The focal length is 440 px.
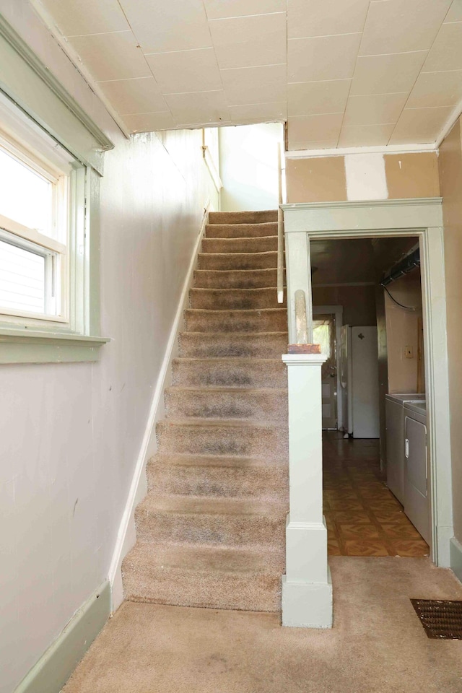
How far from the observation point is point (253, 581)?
80.2 inches

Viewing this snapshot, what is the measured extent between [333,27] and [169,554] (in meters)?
2.39

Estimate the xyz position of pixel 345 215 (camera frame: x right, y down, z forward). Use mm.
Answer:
(672, -769, 2562)

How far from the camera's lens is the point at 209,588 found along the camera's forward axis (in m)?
2.06

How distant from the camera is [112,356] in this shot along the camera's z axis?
6.84ft

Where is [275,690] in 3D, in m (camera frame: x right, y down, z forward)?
(0.16, 1.21, 1.53)

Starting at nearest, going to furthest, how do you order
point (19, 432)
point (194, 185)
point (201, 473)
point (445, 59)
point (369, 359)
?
1. point (19, 432)
2. point (445, 59)
3. point (201, 473)
4. point (194, 185)
5. point (369, 359)

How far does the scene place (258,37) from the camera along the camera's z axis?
160 cm

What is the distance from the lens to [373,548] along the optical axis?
2.69 m

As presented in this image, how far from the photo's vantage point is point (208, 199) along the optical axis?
5.22 m

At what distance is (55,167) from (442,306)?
209cm

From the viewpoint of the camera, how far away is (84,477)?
1.78m

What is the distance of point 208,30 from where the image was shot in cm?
156

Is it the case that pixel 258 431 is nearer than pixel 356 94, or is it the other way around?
pixel 356 94

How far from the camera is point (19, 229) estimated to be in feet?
4.73

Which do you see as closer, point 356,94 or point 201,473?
point 356,94

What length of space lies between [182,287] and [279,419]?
146 cm

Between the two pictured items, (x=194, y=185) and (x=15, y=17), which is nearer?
(x=15, y=17)

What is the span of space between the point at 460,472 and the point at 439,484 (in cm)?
21

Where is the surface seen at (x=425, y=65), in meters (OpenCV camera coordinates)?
(0.79, -1.15, 1.78)

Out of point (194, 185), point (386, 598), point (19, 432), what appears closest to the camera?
point (19, 432)

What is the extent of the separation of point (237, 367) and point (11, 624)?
2.14 metres

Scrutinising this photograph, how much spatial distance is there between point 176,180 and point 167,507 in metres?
2.49
